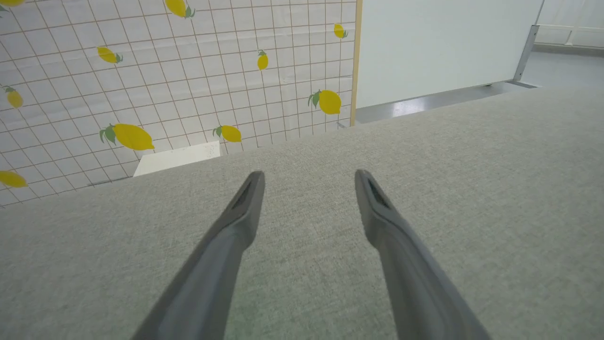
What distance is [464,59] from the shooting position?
42.54 inches

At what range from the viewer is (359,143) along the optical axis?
0.752 feet

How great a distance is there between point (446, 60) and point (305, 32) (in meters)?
0.793

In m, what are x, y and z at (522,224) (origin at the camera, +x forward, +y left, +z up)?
(0.128, -0.130, -0.037)

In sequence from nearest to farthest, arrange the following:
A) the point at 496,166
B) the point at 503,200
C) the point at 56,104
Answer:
1. the point at 503,200
2. the point at 496,166
3. the point at 56,104

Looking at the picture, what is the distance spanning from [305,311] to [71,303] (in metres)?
0.117

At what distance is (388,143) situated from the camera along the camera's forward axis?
0.735 feet

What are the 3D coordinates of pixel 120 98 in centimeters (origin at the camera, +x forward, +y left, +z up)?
(57.3, 45.2, 15.7)

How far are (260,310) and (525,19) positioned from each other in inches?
66.03

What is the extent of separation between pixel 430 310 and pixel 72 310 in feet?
0.514

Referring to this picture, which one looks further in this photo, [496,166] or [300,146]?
[300,146]

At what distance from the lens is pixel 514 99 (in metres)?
0.315

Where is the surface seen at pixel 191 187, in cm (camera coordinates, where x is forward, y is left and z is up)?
(19.1, 8.9, -2.2)

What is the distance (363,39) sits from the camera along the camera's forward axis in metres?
0.873

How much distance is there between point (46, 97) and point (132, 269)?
2.218 feet

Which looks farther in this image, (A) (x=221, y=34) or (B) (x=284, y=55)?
(B) (x=284, y=55)

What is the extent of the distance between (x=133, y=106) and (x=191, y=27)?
25.3 centimetres

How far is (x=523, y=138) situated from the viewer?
212mm

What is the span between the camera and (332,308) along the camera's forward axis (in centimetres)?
10.0

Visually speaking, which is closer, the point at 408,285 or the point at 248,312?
the point at 408,285

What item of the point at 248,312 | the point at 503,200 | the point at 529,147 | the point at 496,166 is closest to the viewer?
the point at 248,312

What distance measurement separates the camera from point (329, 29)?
64.8 centimetres

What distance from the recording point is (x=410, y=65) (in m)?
1.004
